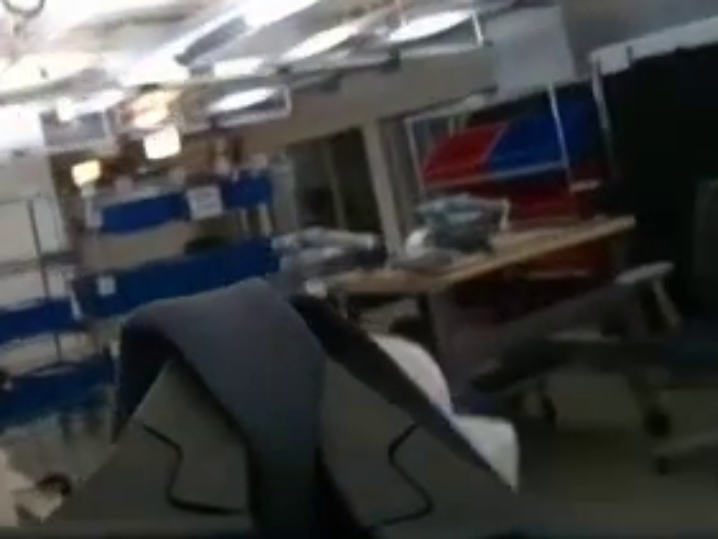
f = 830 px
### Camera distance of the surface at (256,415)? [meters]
0.077 m

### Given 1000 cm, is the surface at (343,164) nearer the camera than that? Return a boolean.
True

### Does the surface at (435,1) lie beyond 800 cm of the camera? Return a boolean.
False

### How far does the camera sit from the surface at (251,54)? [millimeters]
4437 mm

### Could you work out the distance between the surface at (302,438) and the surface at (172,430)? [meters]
0.012 m

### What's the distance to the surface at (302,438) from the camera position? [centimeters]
7.5 cm

